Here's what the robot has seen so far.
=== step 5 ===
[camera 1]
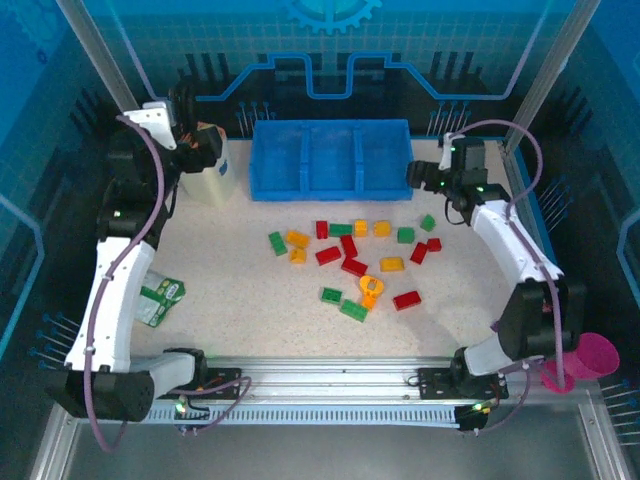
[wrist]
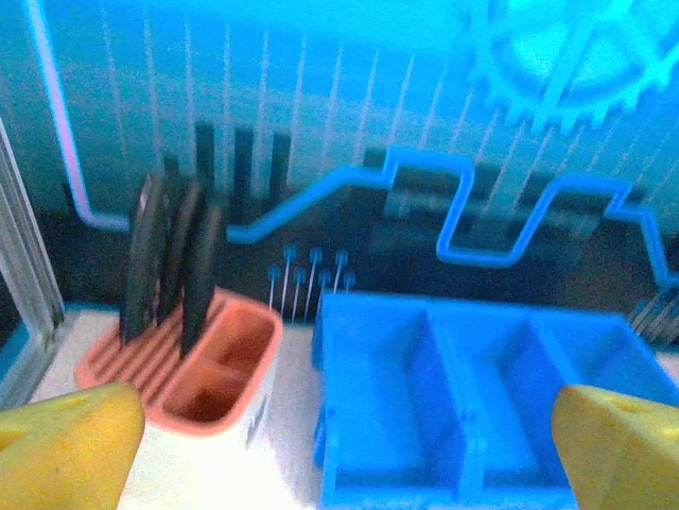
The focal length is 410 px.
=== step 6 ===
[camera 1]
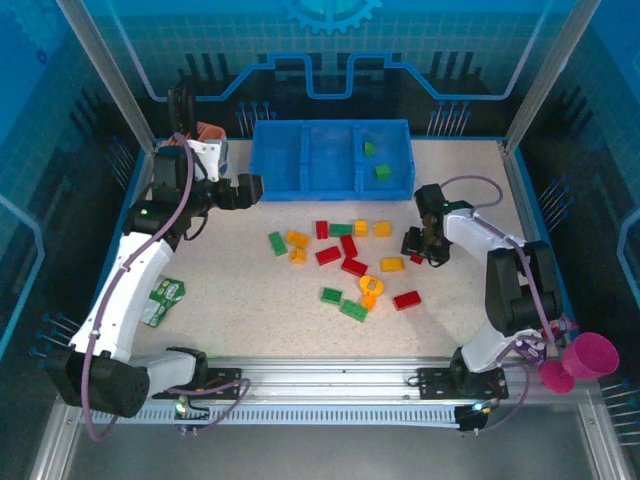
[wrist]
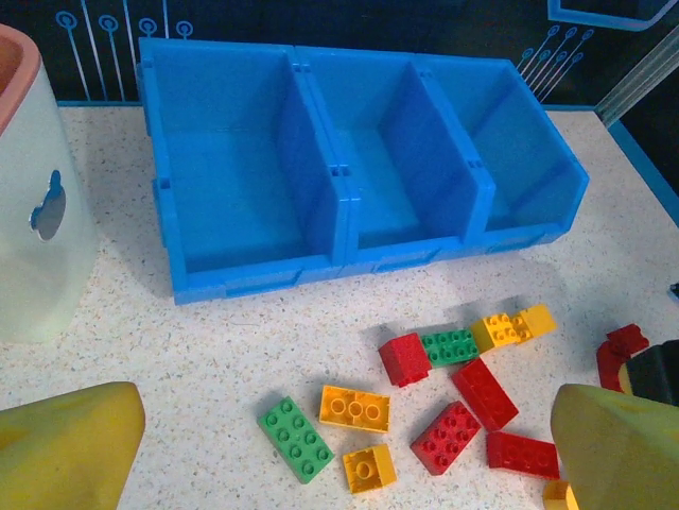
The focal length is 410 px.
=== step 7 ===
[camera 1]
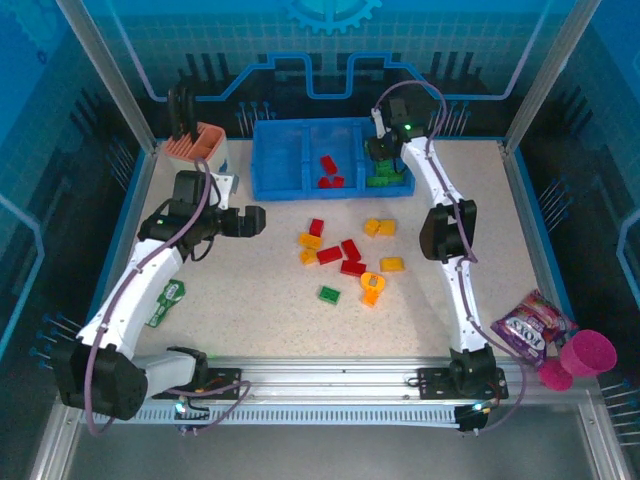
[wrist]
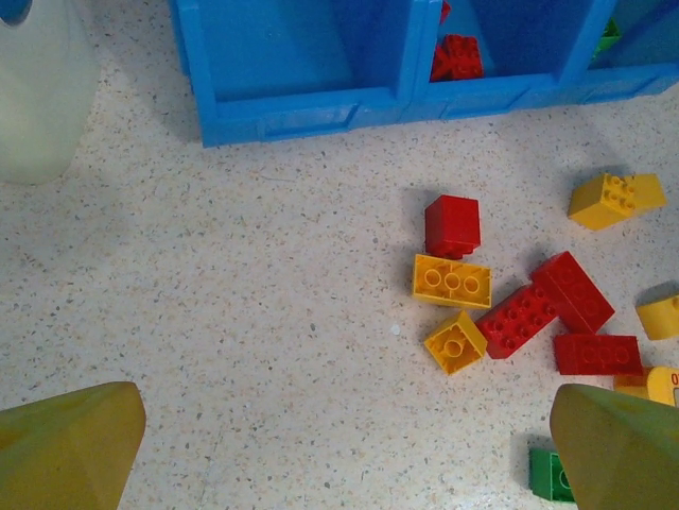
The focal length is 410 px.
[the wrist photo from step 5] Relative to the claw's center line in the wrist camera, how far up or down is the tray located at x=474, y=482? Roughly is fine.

down: 13 inches

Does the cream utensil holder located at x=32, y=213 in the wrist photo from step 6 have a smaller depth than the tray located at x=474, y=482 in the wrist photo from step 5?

yes

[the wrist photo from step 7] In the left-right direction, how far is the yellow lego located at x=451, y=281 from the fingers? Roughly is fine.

right: 3 inches

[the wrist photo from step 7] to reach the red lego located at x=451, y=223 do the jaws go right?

yes

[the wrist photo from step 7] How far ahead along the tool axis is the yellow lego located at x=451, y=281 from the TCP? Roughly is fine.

8 inches

